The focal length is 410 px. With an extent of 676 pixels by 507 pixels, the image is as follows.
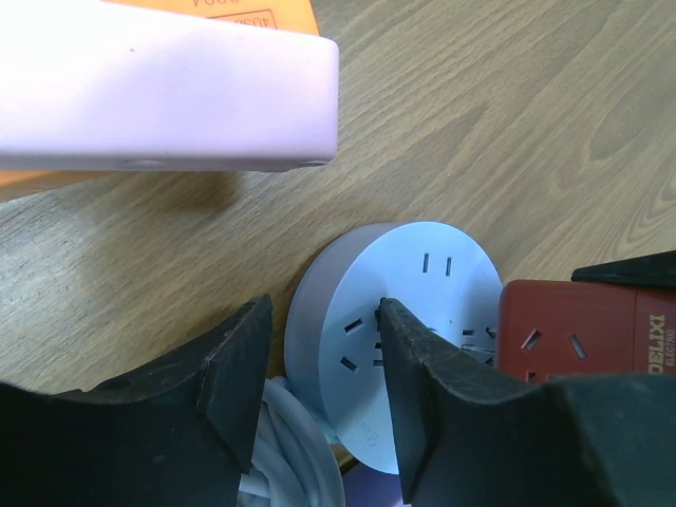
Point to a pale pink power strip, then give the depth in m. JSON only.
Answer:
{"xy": [158, 95], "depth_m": 0.077}

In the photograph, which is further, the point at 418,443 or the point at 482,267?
the point at 482,267

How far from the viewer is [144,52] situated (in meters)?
0.075

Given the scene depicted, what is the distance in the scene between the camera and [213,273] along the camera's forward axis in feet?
0.516

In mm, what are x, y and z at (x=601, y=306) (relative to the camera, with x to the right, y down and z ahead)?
(81, 15, 127)

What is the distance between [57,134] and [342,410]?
0.387 ft

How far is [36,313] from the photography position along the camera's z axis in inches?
5.26

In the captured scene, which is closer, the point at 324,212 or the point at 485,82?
the point at 324,212

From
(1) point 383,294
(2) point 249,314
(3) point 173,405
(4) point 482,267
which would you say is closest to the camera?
(3) point 173,405

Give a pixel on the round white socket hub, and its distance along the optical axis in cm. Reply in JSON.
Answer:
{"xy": [423, 306], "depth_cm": 16.1}

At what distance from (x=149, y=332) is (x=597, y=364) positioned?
15.0cm

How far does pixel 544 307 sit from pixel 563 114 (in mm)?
151

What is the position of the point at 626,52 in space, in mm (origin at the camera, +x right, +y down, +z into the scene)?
(178, -129, 254)

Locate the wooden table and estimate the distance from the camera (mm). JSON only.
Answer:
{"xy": [507, 127], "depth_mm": 217}

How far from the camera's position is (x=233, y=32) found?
0.082 metres

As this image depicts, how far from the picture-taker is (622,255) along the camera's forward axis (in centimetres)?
27.2

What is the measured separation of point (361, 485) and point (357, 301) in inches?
3.34

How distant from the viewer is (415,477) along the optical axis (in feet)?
0.284

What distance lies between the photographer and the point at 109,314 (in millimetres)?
143

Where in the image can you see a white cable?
(296, 444)

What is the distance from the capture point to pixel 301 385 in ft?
0.510
